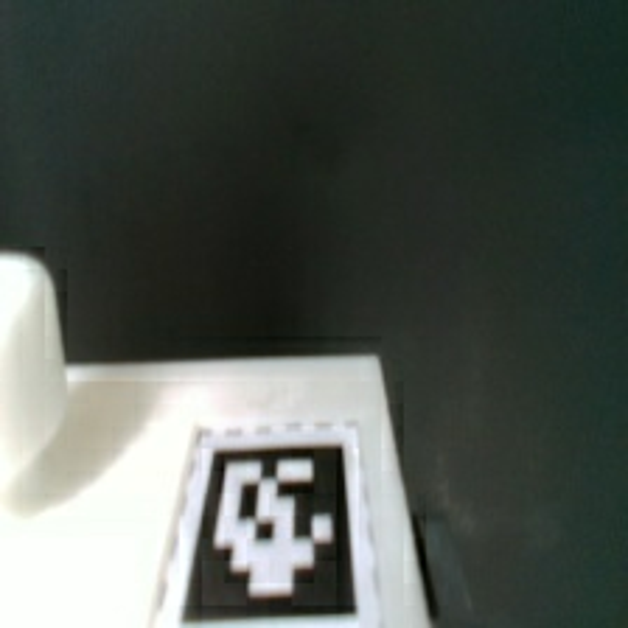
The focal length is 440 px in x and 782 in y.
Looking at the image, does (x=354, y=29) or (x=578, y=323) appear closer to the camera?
(x=354, y=29)

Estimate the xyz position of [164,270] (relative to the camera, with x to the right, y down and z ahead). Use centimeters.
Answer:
(-4.4, -0.6, 12.7)

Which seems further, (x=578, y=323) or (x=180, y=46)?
(x=578, y=323)

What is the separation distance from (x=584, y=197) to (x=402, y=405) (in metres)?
0.062

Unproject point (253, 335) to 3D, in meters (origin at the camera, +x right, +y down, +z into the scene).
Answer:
(-0.019, 0.004, 0.132)

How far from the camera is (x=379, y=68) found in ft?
0.385

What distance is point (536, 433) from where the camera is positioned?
143mm

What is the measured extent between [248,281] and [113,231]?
3.8 centimetres

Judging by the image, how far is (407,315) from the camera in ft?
0.436

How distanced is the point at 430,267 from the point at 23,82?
113 millimetres

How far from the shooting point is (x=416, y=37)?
4.58 inches

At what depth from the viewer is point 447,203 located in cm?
12.6

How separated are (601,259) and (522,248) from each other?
0.079 ft

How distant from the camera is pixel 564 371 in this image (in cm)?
13.9

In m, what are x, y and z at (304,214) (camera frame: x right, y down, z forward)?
(-0.004, -0.015, 0.125)

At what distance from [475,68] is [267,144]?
5.7 cm

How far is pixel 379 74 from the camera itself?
11.8 centimetres

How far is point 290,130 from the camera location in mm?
120

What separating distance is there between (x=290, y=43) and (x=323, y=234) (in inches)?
1.20

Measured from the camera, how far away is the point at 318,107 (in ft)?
0.390
